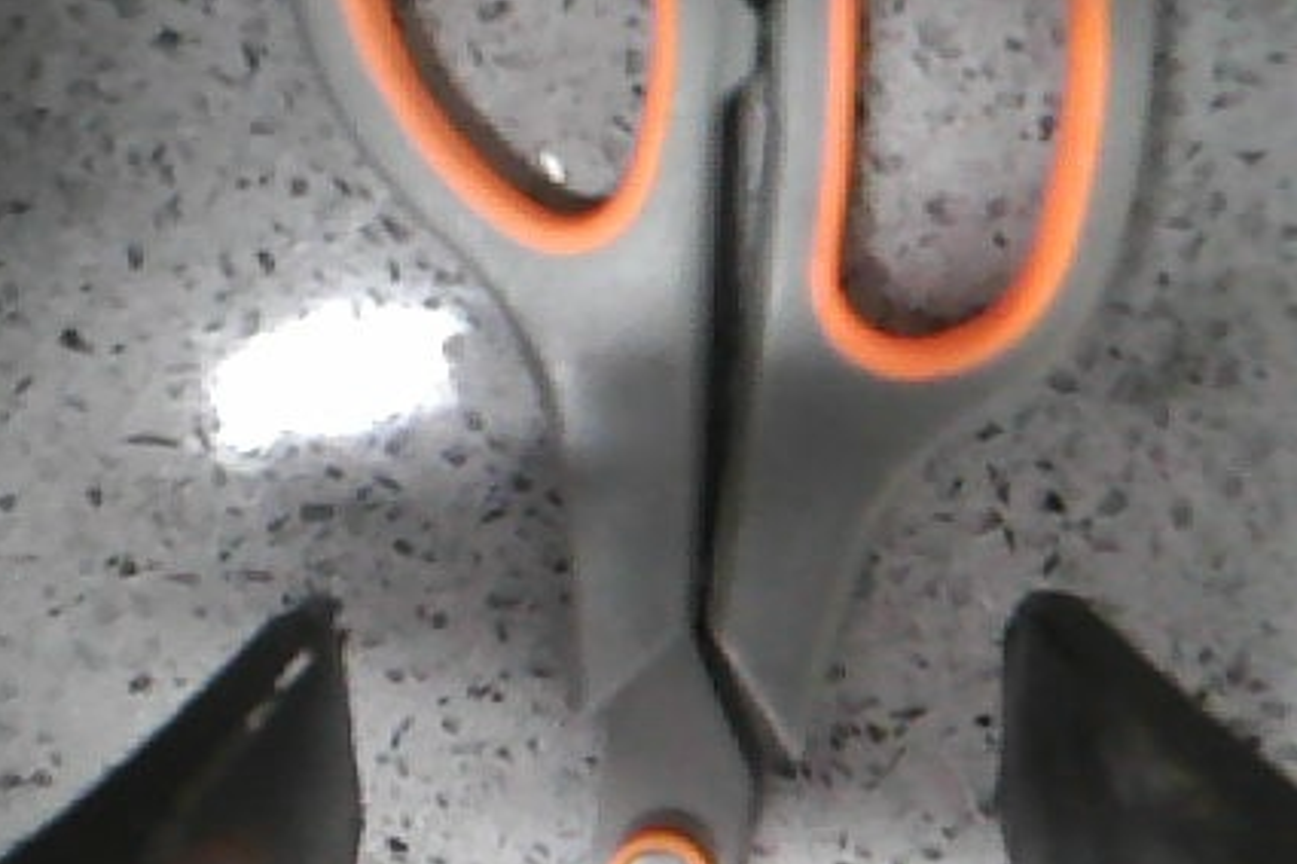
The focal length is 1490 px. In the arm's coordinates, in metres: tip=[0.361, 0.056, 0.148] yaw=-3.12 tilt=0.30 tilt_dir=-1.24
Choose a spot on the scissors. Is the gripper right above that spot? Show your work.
Scissors: at (715, 511)
Where the gripper would land: (708, 615)
Gap right in the image ≈ 0.001 m
Gap up in the image ≈ 0.009 m
Image right, in the arm's axes = (cos(yaw), sin(yaw)) = (cos(-3.12), sin(-3.12)) = (-1.000, -0.022)
Image up, in the arm's axes = (-sin(yaw), cos(yaw)) = (0.022, -1.000)
Move = gap right × image right + gap up × image up = 0.001 × (-1.000, -0.022) + 0.009 × (0.022, -1.000) = (-0.001, -0.009) m
New position = tip + move = (0.361, 0.056) + (-0.001, -0.009) = (0.360, 0.047) m
Distance to move = √((-0.001)² + (-0.009)²) = 0.009 m
Lined up (within 0.02 m)? 0.009 < 0.02, so yes
